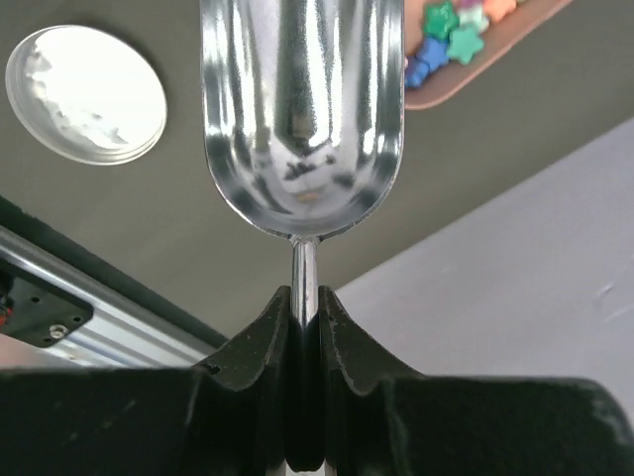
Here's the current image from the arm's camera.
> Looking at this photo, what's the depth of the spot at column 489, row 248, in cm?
about 42.9 cm
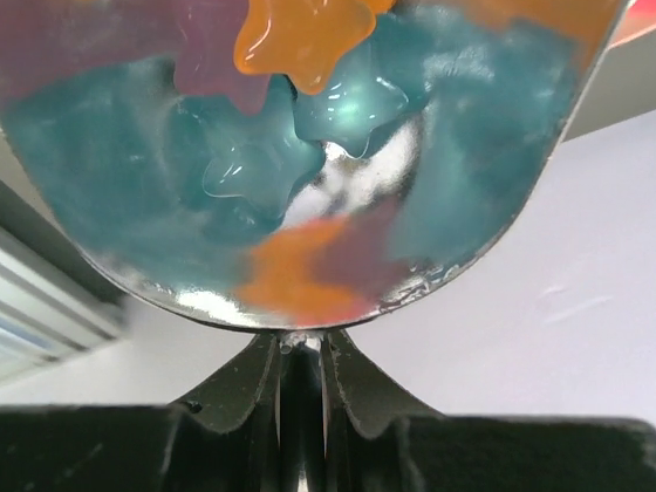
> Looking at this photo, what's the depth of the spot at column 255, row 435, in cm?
about 6.3 cm
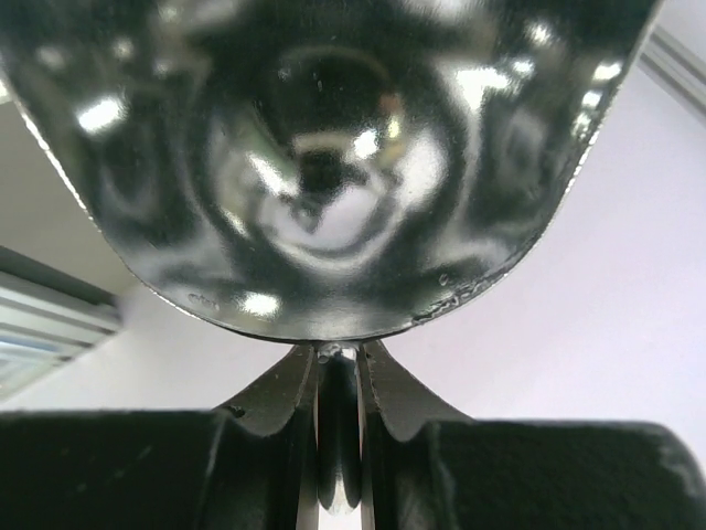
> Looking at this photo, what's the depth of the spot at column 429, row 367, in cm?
about 45.3 cm
